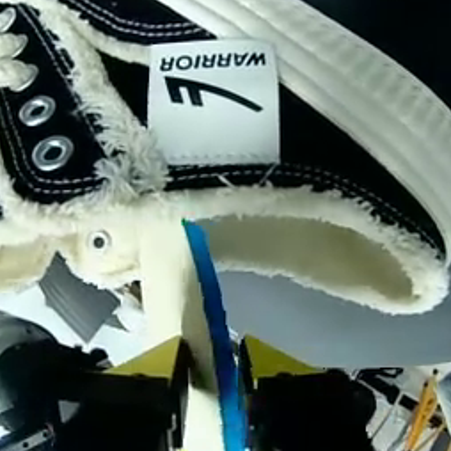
Input: As a diptych made by cutting this image in two, which panel omits the shoe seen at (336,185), left or right?
Output: left
Input: If you kept only the pixel columns with index below width / 2, would the shoe still be visible?
Output: no
